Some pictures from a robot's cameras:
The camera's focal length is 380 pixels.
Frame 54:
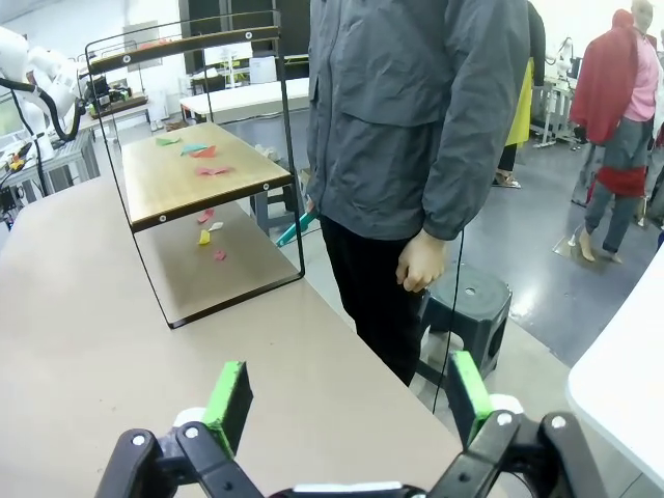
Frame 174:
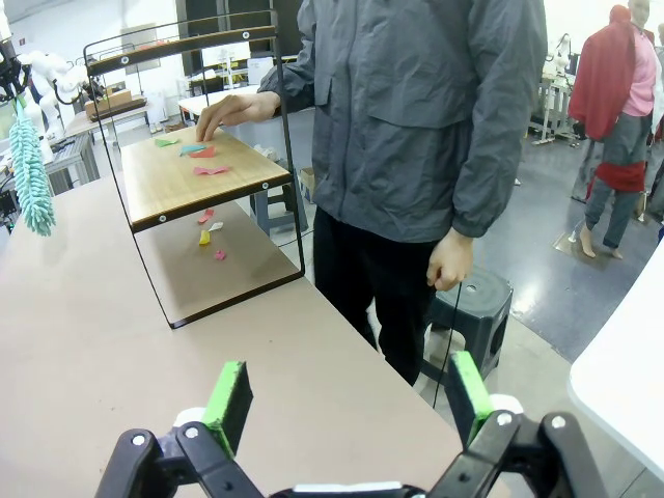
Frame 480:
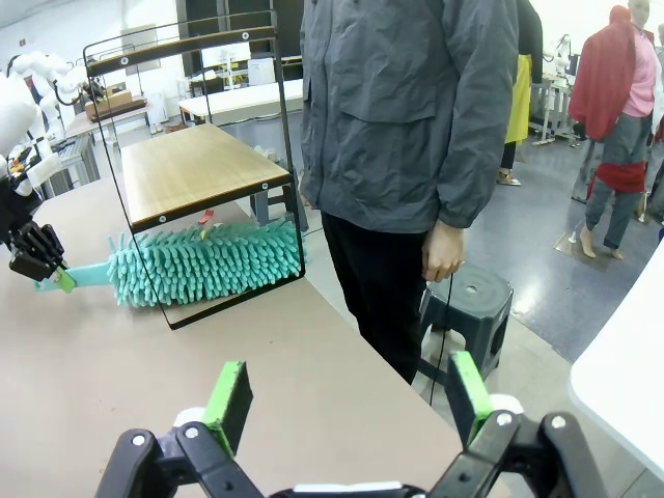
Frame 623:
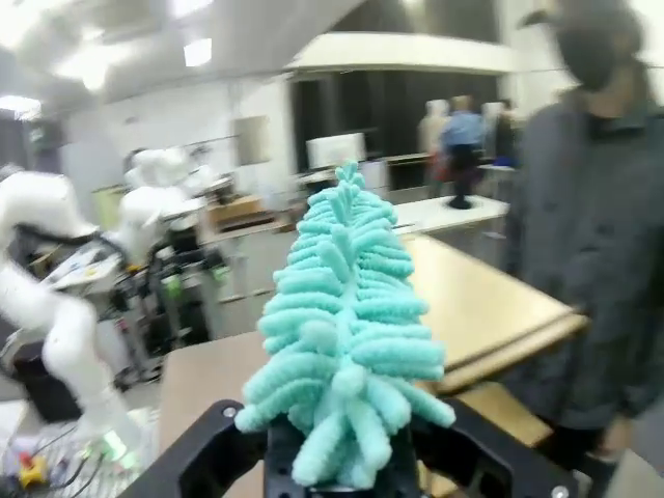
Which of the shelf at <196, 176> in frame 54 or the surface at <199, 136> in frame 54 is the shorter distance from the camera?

the shelf at <196, 176> in frame 54

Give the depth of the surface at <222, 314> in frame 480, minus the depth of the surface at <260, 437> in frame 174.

15.1 centimeters

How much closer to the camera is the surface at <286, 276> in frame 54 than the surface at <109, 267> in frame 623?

155.0 centimeters

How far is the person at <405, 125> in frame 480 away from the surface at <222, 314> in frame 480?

39.6 centimeters

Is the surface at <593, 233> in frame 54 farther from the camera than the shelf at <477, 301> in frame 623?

yes

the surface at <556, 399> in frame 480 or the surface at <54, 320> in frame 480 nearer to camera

the surface at <54, 320> in frame 480

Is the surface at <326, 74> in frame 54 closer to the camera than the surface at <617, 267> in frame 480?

yes

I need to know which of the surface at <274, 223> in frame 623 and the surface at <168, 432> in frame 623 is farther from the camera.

the surface at <274, 223> in frame 623

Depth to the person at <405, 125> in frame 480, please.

55.7 centimeters

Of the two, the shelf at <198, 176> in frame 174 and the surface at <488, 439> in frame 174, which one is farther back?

the shelf at <198, 176> in frame 174

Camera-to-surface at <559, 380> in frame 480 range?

124.7 centimeters

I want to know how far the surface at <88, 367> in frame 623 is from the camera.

71.5 centimeters

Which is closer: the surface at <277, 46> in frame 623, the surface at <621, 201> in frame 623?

the surface at <621, 201> in frame 623

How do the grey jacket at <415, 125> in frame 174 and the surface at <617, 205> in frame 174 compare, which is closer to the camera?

the grey jacket at <415, 125> in frame 174

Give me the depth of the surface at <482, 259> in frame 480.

194.7 centimeters

